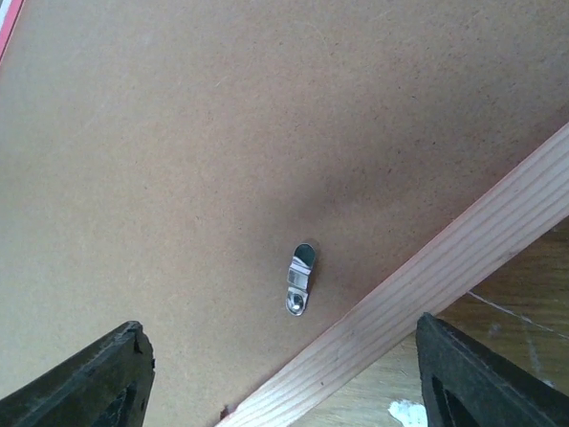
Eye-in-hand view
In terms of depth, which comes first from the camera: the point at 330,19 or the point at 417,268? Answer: the point at 417,268
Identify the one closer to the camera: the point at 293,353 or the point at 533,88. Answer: the point at 533,88
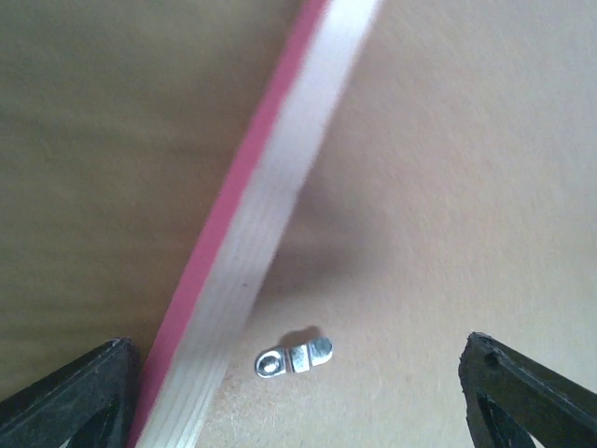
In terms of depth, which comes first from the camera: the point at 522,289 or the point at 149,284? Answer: the point at 149,284
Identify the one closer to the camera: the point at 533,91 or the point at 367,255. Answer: the point at 367,255
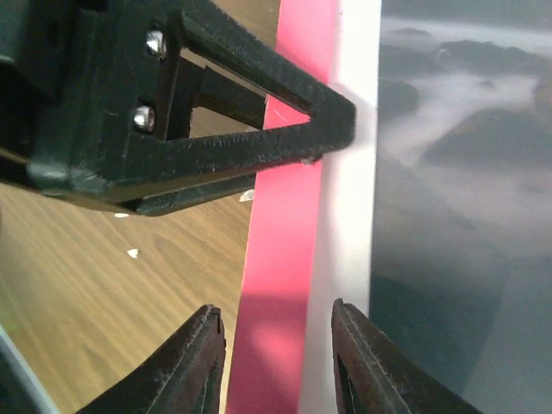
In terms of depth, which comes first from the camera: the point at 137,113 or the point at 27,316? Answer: the point at 137,113
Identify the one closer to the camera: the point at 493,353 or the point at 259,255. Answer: the point at 259,255
